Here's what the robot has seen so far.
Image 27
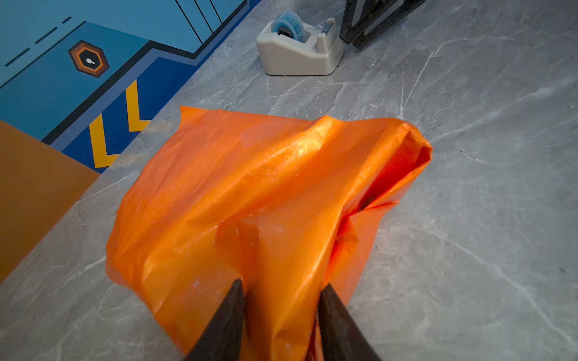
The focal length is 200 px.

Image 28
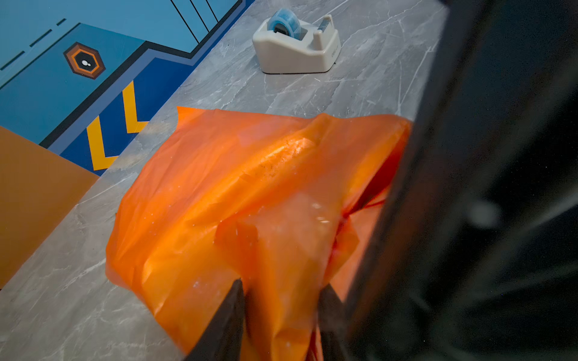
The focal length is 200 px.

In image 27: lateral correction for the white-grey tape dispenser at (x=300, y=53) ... 3 cm to the right
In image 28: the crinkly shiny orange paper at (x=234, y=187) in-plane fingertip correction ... 3 cm to the left, 3 cm up
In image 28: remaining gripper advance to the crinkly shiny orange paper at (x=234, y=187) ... 4 cm
